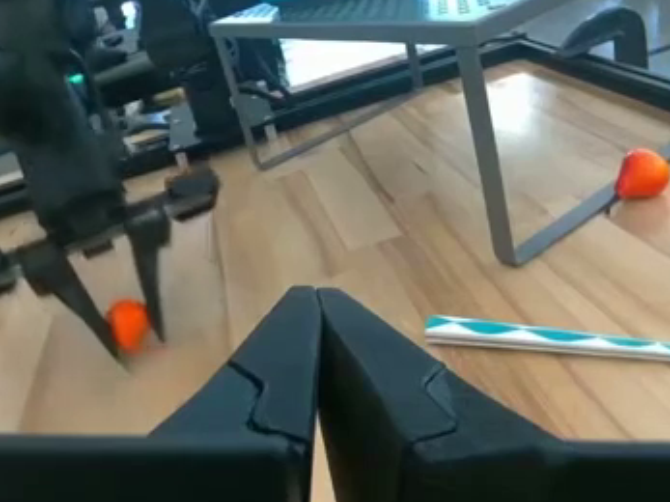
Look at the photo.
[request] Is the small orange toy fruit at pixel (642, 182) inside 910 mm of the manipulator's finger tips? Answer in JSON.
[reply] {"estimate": true}
